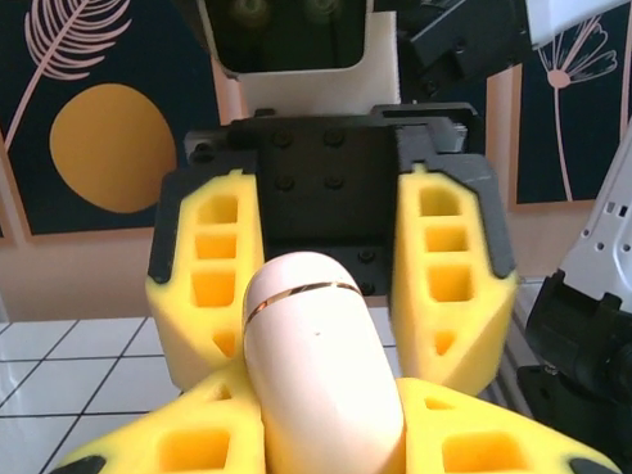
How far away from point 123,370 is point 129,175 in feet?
0.885

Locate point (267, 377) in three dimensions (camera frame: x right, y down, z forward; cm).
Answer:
(-0.7, 2.1, 7.5)

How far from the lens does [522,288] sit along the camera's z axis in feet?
2.299

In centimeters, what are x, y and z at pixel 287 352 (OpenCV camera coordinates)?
(-0.4, 1.7, 7.5)

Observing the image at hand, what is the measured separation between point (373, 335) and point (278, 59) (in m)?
0.088

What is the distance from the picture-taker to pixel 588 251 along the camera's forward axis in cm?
37.8

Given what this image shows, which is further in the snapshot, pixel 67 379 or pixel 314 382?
pixel 67 379

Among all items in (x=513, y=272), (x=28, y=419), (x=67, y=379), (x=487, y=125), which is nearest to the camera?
(x=513, y=272)

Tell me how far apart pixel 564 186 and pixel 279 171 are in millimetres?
630

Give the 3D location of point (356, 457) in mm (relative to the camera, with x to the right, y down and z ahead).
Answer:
(5, 29, 67)

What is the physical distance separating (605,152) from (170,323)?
0.704m

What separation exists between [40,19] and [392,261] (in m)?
0.664

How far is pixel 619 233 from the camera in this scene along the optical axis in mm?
359

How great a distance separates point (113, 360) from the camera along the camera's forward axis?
0.624 meters

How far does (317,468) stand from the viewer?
0.221 feet

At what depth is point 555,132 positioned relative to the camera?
25.91 inches

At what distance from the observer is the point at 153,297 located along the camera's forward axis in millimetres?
119

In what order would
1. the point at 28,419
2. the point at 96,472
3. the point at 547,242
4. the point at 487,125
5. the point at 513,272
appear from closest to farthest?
the point at 96,472
the point at 513,272
the point at 28,419
the point at 487,125
the point at 547,242

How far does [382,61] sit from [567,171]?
607 mm

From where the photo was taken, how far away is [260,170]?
0.161m

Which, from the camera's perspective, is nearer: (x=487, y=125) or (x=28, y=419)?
(x=28, y=419)

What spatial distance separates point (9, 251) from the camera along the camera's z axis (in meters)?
0.764

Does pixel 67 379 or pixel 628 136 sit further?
pixel 67 379
